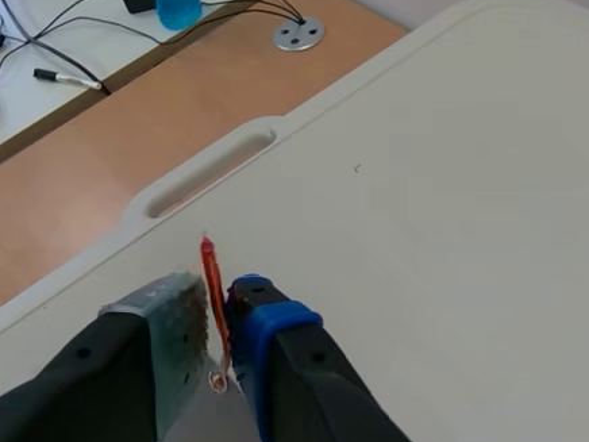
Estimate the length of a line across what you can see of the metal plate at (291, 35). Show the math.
Actual size: about 7.3 cm
Opposite edges: (273, 41), (323, 29)
Apparent size = sqrt((323 - 273)^2 + (41 - 29)^2) = 51 px
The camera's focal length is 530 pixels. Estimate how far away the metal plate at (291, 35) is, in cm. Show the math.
Depth = focal length * actual size / apparent size = 530 * 7.3 / 51 = 75.9 cm
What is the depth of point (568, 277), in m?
0.269
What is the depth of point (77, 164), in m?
0.712
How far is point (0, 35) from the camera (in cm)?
87.7
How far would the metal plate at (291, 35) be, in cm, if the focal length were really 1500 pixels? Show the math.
Depth = focal length * actual size / apparent size = 1500 * 7.3 / 51 = 214.7 cm
